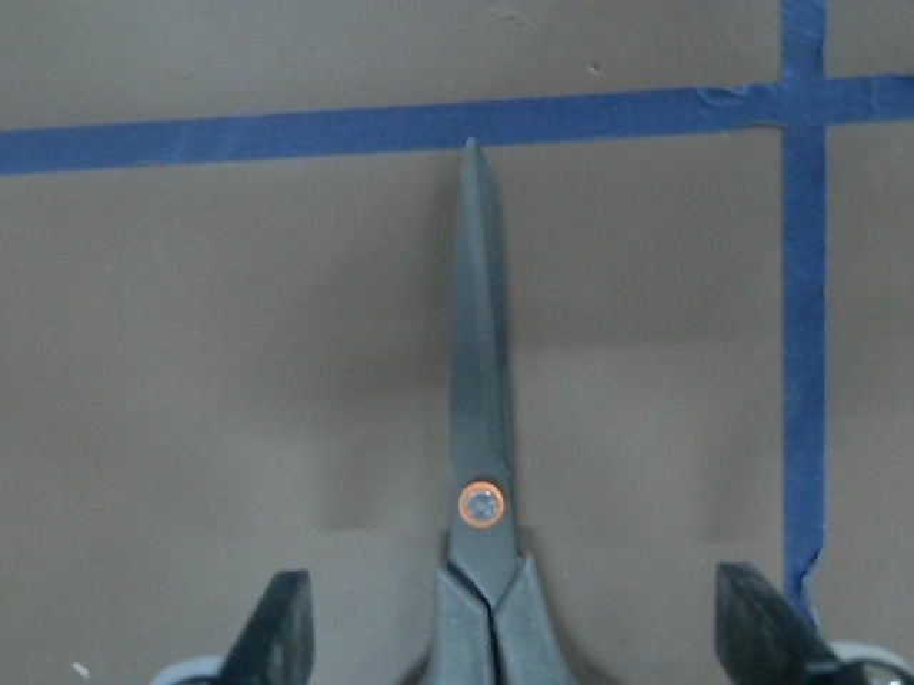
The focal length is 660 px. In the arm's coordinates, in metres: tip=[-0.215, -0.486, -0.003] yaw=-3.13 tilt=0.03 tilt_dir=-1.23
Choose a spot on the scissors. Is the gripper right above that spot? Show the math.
Scissors: pixel (483, 427)
Going straight down, the gripper lands at: (509, 583)
Error right in the image ≈ -0.006 m
Error up in the image ≈ 0.039 m
Image right, in the arm's axes = (cos(yaw), sin(yaw)) = (cos(-3.13), sin(-3.13)) = (-1.000, -0.012)
Image up, in the arm's axes = (-sin(yaw), cos(yaw)) = (0.012, -1.000)
Move = error right × image right + error up × image up = -0.006 × (-1.000, -0.012) + 0.039 × (0.012, -1.000) = (0.006, -0.039) m
New position = tip + move = (-0.215, -0.486) + (0.006, -0.039) = (-0.209, -0.525) m
Distance to move = √(0.006² + (-0.039)²) = 0.039 m
Lined up (within 0.02 m)? 0.039 ≥ 0.02, so no
